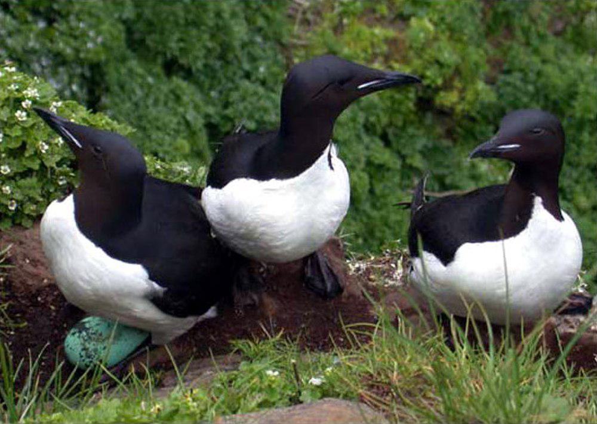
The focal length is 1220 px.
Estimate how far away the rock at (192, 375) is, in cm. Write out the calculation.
Opposite edges: (161, 383), (241, 362)
Real size ~ 35.9 cm
Size in the image = sqrt((241 - 161)**2 + (383 - 362)**2) = 83 px
Distance from the camera = focal length * real size / size in the image = 1220 * 35.9 / 83 = 527.7 cm
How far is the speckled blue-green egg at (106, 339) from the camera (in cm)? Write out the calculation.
Opposite edges: (63, 341), (148, 341)
Real size ~ 37.4 cm
Size in the image = 148 - 63 = 85 px
Distance from the camera = focal length * real size / size in the image = 1220 * 37.4 / 85 = 536.8 cm
